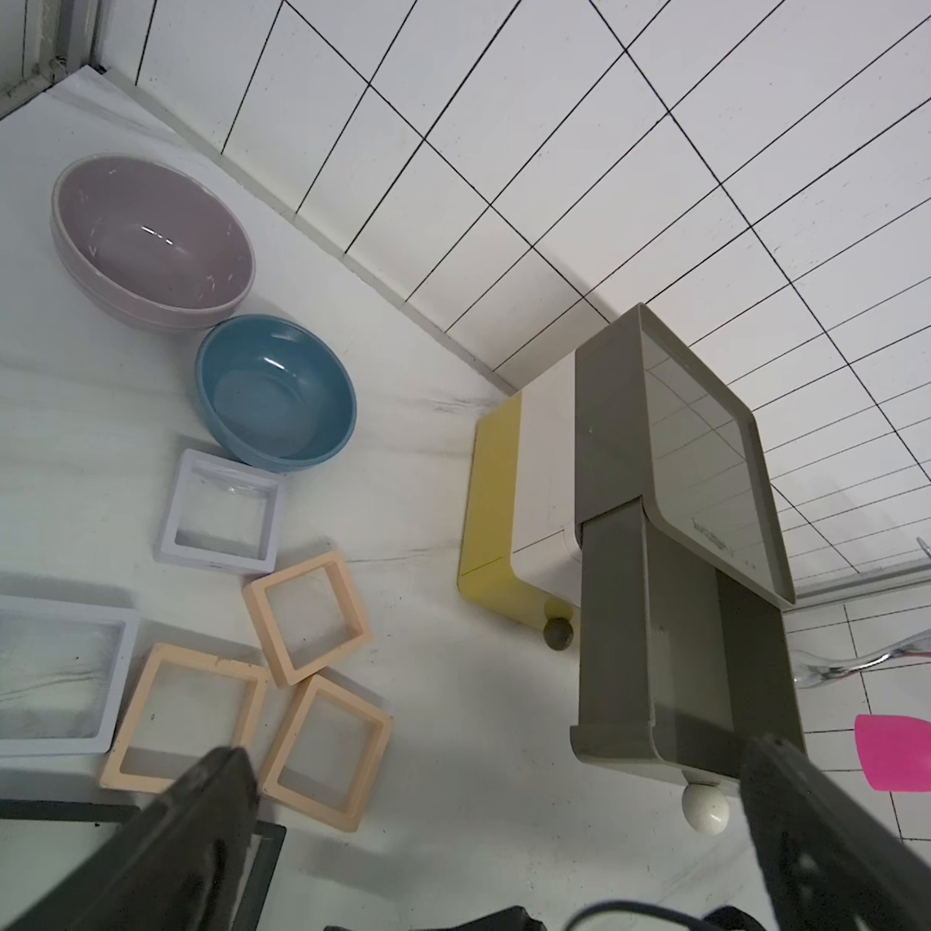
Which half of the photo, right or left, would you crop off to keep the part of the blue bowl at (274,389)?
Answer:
Right.
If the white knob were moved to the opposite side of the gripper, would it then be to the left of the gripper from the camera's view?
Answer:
Yes.
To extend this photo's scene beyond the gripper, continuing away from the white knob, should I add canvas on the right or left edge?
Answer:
Left.
